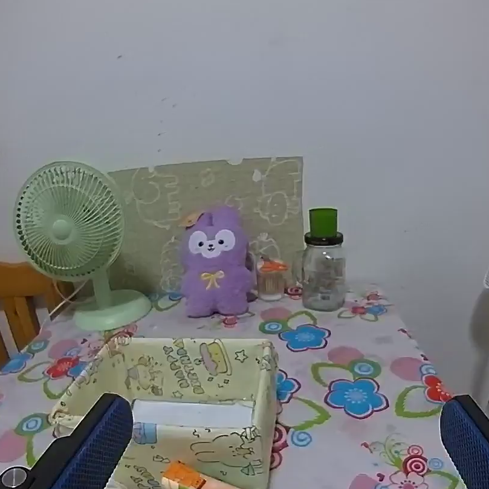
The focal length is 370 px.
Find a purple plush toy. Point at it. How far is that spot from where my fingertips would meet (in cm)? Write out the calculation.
Where the fingertips would meet: pixel (288, 394), depth ≈ 12.9 cm
Purple plush toy: pixel (216, 282), depth ≈ 69.5 cm
Ahead = object depth − fingertip depth = 69.5 − 12.9 = 56.6 cm
Right of the fingertips ≈ -13.2 cm
Down from the fingertips ≈ -5.3 cm
Straight-line distance = √(ahead² + right² + down²) = √(56.6² + (-13.2)² + (-5.3)²) = 58.4 cm
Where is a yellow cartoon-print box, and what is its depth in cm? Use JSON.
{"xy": [182, 385], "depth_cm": 43.3}
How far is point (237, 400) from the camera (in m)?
0.44
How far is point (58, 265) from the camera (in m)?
0.58
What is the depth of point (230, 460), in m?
0.29
